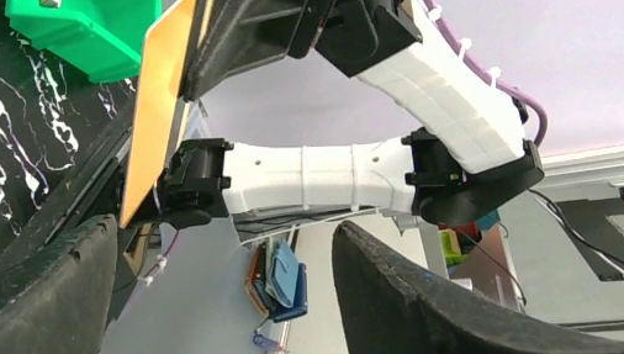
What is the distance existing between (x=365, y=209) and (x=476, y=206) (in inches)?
4.57

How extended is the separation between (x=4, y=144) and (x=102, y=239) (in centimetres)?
40.1

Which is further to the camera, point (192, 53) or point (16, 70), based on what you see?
point (16, 70)

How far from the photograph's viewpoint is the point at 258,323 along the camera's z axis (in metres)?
0.96

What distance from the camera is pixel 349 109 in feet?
2.78

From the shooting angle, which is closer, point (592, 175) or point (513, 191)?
point (513, 191)

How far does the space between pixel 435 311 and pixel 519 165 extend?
1.448 ft

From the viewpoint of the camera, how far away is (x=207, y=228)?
832 mm

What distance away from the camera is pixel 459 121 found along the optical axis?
45.7cm

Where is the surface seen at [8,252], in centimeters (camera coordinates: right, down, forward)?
(-27.1, 6.8, 44.2)

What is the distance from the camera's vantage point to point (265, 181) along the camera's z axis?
1.808ft

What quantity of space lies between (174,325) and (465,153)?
434 millimetres

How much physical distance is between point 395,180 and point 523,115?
130mm

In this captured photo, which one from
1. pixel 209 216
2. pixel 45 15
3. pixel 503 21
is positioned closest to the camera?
pixel 45 15

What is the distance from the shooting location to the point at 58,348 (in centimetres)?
9.6

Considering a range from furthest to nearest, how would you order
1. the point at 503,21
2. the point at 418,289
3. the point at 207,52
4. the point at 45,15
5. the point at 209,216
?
the point at 503,21 → the point at 209,216 → the point at 45,15 → the point at 207,52 → the point at 418,289

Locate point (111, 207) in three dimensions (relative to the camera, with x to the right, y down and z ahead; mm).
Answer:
(-232, 36, 592)

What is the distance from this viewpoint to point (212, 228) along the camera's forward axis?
0.85m

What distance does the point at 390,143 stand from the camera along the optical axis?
0.57 metres

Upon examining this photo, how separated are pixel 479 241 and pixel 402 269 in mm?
1031

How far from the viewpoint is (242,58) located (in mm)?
228

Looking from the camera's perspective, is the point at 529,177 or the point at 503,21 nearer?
the point at 529,177

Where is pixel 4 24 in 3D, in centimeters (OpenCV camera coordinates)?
(-29.8, -14.9, 47.5)
